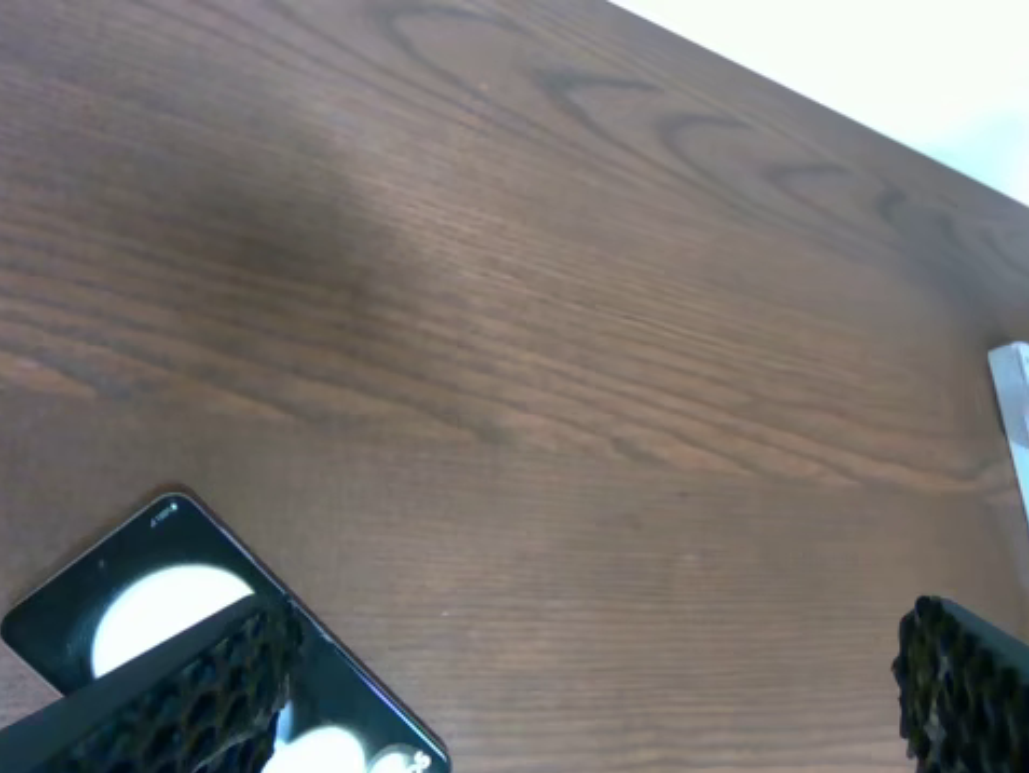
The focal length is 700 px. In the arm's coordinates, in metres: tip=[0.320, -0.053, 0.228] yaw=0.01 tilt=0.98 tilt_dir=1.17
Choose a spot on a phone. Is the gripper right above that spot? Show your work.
Phone: pixel (139, 622)
Spot straight below the gripper: (295, 672)
Error right in the image ≈ -0.058 m
Error up in the image ≈ 0.016 m
Image right, in the arm's axes = (cos(yaw), sin(yaw)) = (cos(0.01), sin(0.01)) = (1.000, 0.010)
Image up, in the arm's axes = (-sin(yaw), cos(yaw)) = (-0.010, 1.000)
Move = error right × image right + error up × image up = -0.058 × (1.000, 0.010) + 0.016 × (-0.010, 1.000) = (-0.058, 0.015) m
Goal = tip + move = (0.320, -0.053) + (-0.058, 0.015) = (0.262, -0.038) m
Length of the move = √((-0.058)² + 0.015²) = 0.060 m
Lined up (within 0.02 m)? 0.060 ≥ 0.02, so no
